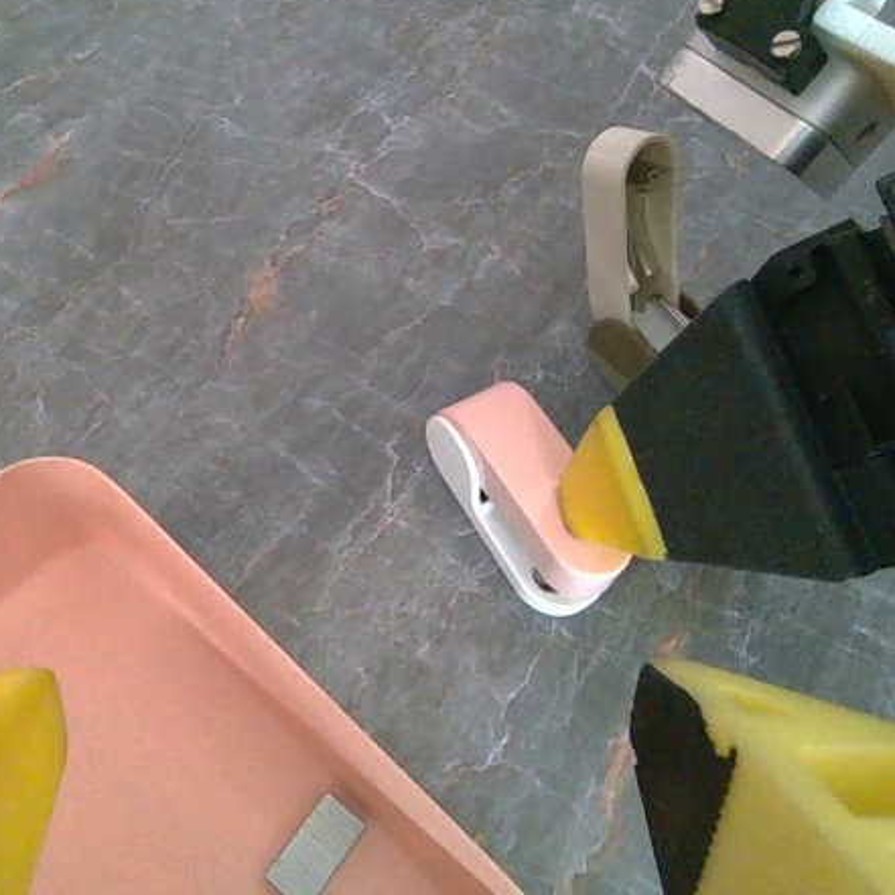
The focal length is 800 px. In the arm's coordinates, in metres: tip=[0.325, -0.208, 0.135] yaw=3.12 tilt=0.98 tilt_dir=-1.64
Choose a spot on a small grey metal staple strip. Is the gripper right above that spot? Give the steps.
Small grey metal staple strip: pixel (315, 845)
Spot straight below the gripper: (315, 793)
Gap right in the image ≈ 0.000 m
Gap up in the image ≈ -0.012 m
Image right, in the arm's axes = (cos(yaw), sin(yaw)) = (cos(3.12), sin(3.12)) = (-1.000, 0.022)
Image up, in the arm's axes = (-sin(yaw), cos(yaw)) = (-0.022, -1.000)
Move = gap right * image right + gap up * image up = 0.000 * (-1.000, 0.022) + (-0.012) * (-0.022, -1.000) = (0.000, 0.012) m
New position = tip + move = (0.325, -0.208) + (0.000, 0.012) = (0.325, -0.196) m
Distance to move = sqrt(0.000^2 + 0.012^2) = 0.012 m
Lined up (within 0.02 m)? 0.012 < 0.02, so yes
